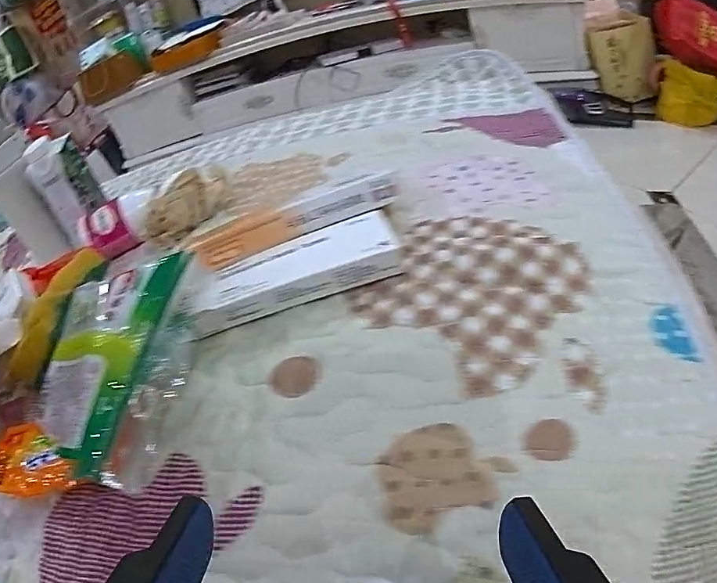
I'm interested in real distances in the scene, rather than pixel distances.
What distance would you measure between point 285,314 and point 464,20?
167.3 centimetres

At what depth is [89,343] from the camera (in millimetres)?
208

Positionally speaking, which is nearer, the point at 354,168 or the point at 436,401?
the point at 436,401

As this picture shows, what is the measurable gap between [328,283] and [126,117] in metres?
1.96

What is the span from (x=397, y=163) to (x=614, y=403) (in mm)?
269

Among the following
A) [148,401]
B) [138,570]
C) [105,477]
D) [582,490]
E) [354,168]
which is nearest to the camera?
[138,570]

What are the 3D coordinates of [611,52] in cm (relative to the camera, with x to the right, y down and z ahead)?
(89.0, -90.4, 141.3)

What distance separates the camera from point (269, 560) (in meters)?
0.17

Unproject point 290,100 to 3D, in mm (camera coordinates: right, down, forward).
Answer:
(-252, -742, 1747)

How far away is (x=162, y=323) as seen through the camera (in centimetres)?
21.4

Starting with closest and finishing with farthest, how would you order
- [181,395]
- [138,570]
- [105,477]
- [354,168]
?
1. [138,570]
2. [105,477]
3. [181,395]
4. [354,168]

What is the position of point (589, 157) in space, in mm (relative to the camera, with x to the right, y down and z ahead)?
(179, -112, 340)

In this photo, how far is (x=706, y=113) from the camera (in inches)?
53.06

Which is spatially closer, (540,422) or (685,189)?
(540,422)

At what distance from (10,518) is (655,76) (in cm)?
203.0

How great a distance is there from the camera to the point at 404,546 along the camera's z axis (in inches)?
6.24

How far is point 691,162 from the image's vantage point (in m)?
1.23

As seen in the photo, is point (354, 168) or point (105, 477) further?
point (354, 168)

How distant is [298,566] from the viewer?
0.16 metres

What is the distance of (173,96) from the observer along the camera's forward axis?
5.714 ft

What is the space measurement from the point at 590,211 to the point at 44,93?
8.357 ft

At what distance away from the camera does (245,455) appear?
20.8 cm

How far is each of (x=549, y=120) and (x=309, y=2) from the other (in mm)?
1739
